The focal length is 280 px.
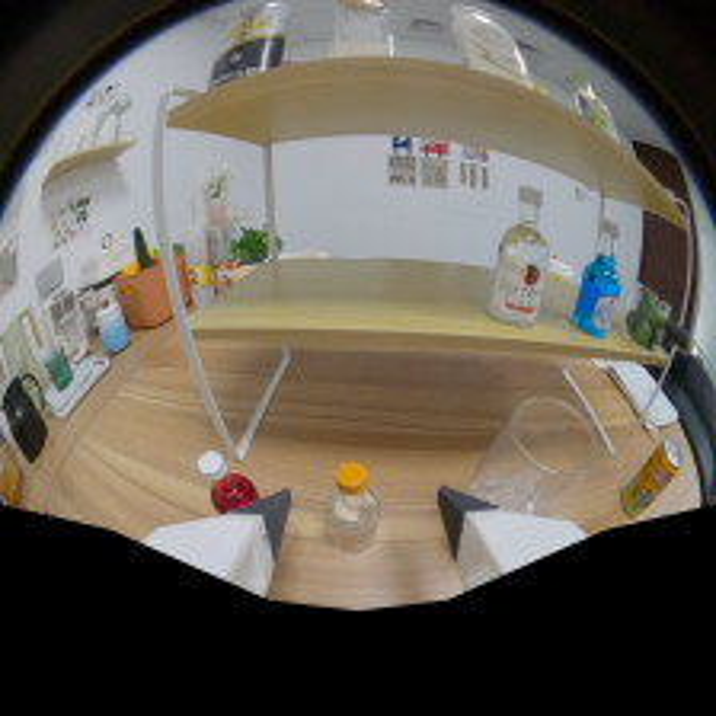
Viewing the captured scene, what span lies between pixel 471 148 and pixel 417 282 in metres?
1.90

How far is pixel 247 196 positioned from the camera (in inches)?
59.57

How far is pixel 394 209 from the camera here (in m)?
1.68

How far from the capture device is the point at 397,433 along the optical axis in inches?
11.97

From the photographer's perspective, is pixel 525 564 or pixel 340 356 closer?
pixel 525 564

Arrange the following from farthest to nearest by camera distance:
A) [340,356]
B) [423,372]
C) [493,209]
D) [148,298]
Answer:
[493,209] > [148,298] > [340,356] > [423,372]

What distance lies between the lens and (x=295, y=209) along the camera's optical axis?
5.646 ft

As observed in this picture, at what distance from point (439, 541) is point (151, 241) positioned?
50.36 inches

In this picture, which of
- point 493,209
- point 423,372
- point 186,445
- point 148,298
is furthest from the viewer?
point 493,209

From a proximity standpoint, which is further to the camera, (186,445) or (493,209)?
(493,209)

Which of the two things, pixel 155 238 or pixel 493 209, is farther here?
pixel 493 209

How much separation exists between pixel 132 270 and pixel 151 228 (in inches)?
21.55

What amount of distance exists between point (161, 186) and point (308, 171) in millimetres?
1881

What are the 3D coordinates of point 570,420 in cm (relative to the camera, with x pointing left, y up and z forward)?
(-13.2, -3.8, 13.3)

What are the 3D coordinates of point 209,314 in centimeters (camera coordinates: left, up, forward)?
(11.6, 3.5, 19.4)

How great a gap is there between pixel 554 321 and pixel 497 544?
7.60 inches

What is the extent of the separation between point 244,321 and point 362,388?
220 millimetres

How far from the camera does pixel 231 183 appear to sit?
1.30 meters

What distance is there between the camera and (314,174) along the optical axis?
62.06 inches

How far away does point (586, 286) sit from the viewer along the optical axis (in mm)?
159

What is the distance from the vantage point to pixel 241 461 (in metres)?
0.27

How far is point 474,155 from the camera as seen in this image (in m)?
1.38

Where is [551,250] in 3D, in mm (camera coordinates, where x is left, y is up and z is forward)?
(-1499, 848, 1654)
